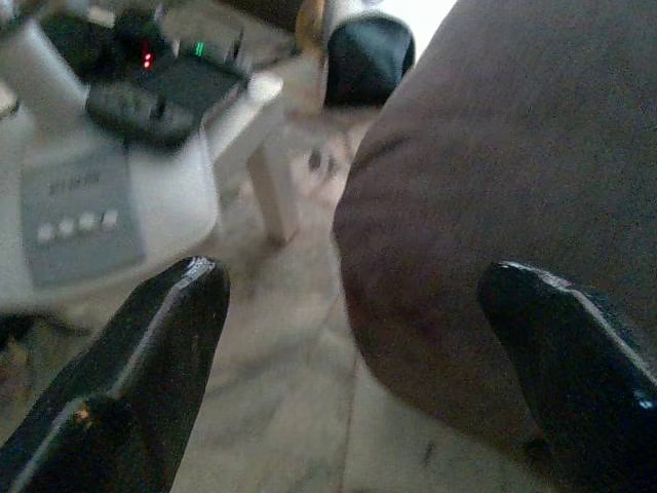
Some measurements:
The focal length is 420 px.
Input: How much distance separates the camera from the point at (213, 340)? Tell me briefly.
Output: Close to 3.6 inches.
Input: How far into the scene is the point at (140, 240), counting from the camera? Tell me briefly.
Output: The depth is 14.6 inches.
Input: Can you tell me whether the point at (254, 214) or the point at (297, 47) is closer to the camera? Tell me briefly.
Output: The point at (254, 214) is nearer the lens.
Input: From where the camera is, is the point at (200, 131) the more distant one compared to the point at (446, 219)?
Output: yes
